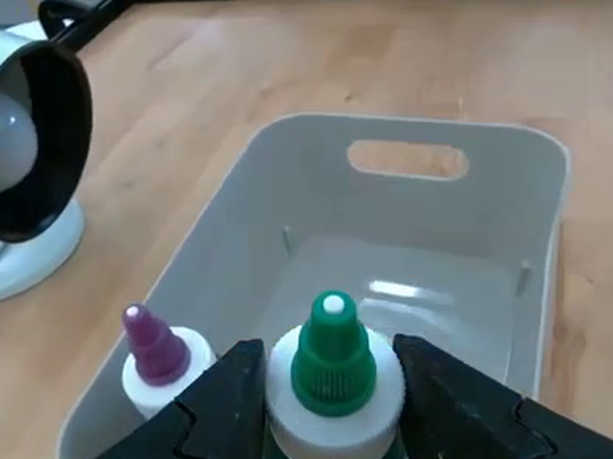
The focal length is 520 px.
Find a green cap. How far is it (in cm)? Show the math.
Location: (332, 356)
Edges: (294, 354), (372, 354)
Size in the image = 372 - 294 = 78 px
True size ~ 1.3 cm
Distance = focal length * true size / size in the image = 520 * 1.3 / 78 = 8.7 cm
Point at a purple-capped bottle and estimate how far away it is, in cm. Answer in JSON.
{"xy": [151, 351], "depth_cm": 13.2}
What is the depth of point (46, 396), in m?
0.270
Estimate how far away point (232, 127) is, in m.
0.413
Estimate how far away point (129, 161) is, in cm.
40.8
